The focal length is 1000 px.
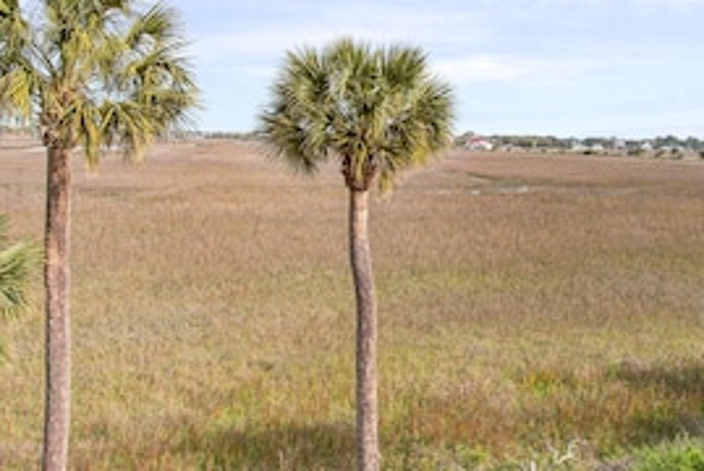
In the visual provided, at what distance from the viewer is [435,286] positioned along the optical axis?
33770mm

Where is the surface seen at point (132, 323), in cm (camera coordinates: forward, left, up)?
(2819, 586, -229)

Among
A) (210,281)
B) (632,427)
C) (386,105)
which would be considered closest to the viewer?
(386,105)

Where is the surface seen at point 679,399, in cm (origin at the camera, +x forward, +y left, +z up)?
(1988, -658, -328)

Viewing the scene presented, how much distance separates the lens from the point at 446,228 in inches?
1891

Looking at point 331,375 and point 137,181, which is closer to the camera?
point 331,375

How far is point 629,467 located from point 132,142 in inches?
359

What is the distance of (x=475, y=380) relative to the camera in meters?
21.5

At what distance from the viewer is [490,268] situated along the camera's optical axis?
37.2 meters

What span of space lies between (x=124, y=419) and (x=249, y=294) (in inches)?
534

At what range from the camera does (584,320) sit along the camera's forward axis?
28.5 meters

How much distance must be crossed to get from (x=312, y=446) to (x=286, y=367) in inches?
231

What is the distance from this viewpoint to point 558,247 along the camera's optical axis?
42.7 metres

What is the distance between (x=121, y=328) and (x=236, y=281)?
7669mm

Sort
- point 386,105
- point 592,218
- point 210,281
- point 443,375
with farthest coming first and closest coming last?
point 592,218
point 210,281
point 443,375
point 386,105

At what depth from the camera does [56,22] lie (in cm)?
1199

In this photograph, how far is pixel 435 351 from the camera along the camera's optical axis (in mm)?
24491

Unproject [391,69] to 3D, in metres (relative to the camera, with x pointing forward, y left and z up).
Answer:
(12.04, -0.49, 2.03)

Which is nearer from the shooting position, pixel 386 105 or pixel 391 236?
pixel 386 105

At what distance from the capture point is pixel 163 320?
2851cm

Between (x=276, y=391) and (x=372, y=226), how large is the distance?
2838cm

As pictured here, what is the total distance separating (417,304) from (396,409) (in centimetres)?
1125

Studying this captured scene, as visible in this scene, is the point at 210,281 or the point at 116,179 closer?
the point at 210,281
